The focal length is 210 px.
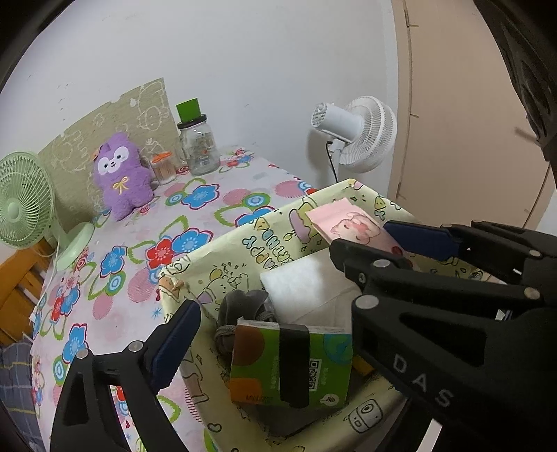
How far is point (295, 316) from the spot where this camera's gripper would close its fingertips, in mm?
29

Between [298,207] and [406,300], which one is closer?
[406,300]

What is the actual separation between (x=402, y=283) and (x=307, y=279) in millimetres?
106

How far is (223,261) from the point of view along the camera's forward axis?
16.2 centimetres

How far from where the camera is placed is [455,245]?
8.8cm

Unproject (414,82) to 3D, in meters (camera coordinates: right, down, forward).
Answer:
(0.638, -0.768, 0.652)

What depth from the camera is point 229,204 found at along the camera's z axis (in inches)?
14.41

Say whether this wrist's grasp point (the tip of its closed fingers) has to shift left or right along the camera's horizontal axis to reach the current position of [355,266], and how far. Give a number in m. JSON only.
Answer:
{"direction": "right", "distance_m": 0.035}

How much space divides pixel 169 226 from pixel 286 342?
322mm

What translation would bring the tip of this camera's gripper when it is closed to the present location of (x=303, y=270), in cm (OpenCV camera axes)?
(1.8, -1.3, 4.1)

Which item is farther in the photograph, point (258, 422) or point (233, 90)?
point (233, 90)

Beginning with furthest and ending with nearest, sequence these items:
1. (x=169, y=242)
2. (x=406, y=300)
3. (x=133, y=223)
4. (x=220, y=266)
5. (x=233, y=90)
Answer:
(x=233, y=90) > (x=133, y=223) > (x=169, y=242) > (x=220, y=266) > (x=406, y=300)

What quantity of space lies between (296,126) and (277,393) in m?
0.774

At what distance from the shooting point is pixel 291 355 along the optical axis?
0.113 m

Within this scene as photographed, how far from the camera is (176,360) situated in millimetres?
76

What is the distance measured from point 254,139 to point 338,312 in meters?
0.641

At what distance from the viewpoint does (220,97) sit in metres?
0.499

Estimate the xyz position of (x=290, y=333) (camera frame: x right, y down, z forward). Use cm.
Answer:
(0.6, 5.3, 11.8)

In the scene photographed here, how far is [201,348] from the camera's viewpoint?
0.399 ft

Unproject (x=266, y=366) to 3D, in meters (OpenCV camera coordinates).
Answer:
(-0.008, 0.072, 0.111)

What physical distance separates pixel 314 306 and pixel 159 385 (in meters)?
0.118

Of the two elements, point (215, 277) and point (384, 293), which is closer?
point (384, 293)

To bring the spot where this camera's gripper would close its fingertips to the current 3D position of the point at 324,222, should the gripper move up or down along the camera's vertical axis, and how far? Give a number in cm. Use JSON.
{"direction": "up", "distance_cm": 4.8}

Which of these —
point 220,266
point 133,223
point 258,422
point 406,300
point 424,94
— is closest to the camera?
point 406,300

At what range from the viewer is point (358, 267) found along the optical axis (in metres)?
0.093

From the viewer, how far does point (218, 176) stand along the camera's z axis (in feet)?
1.495

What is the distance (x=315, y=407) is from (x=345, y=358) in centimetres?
3.8
